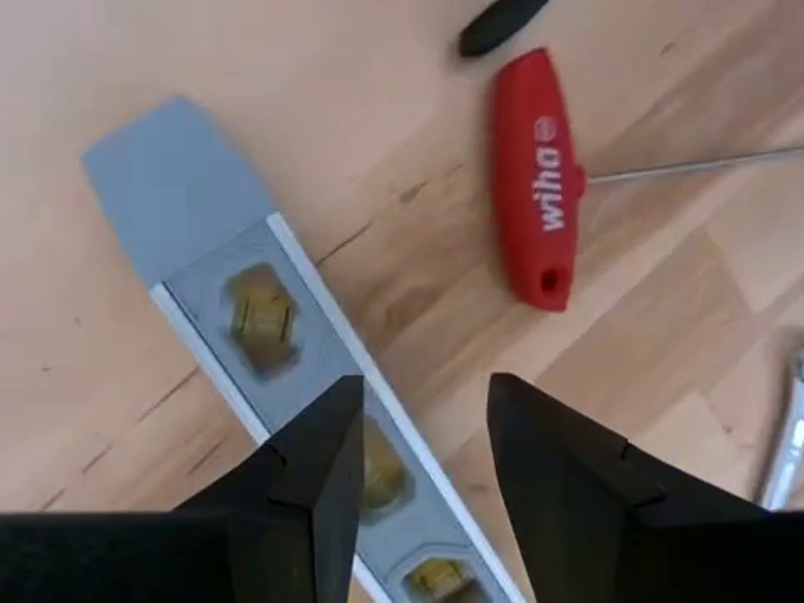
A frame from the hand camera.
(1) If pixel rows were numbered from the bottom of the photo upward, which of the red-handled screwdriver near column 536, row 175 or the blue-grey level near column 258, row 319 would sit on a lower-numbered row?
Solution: The blue-grey level
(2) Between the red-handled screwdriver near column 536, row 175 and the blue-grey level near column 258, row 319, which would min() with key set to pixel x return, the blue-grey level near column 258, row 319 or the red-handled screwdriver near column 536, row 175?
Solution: The blue-grey level
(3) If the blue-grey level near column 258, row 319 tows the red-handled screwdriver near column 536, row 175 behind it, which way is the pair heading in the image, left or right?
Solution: Left
